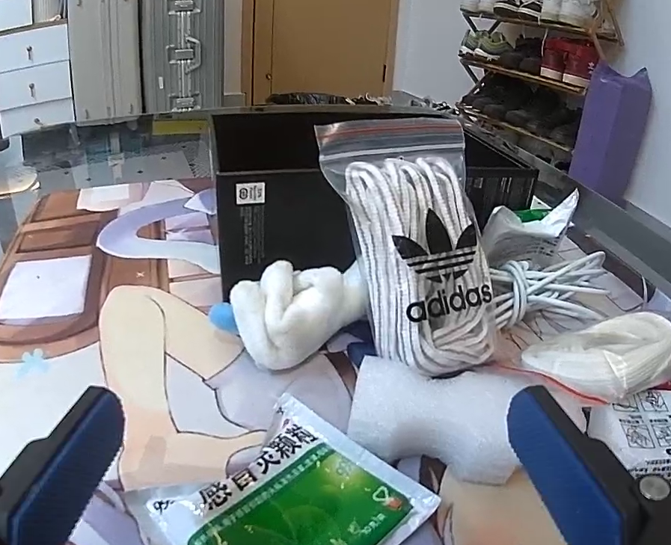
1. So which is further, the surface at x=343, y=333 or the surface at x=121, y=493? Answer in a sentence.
The surface at x=343, y=333 is farther.
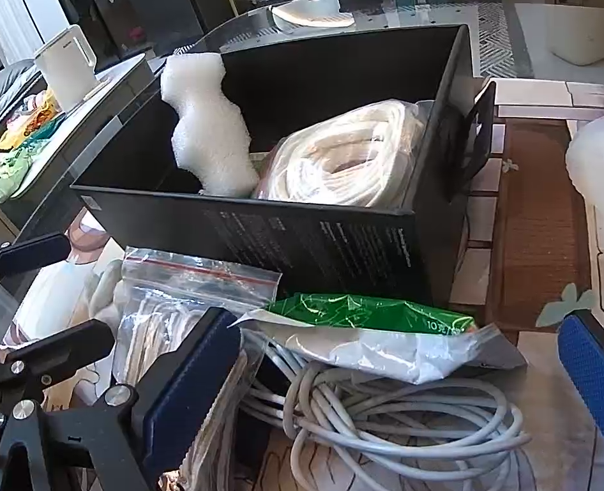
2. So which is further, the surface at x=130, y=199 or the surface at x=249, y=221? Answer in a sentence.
The surface at x=130, y=199 is farther.
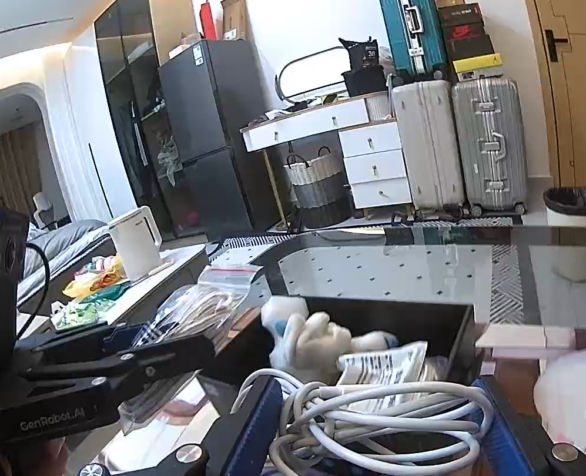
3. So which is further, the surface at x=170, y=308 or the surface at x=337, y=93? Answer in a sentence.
The surface at x=337, y=93 is farther.
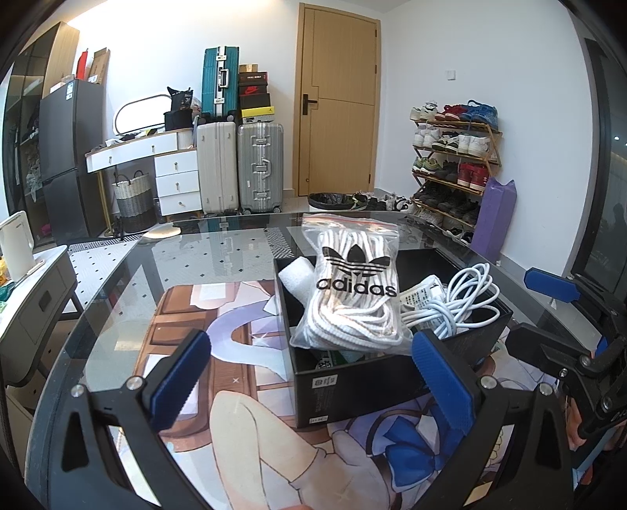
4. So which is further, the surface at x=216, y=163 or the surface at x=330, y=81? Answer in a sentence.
The surface at x=330, y=81 is farther.
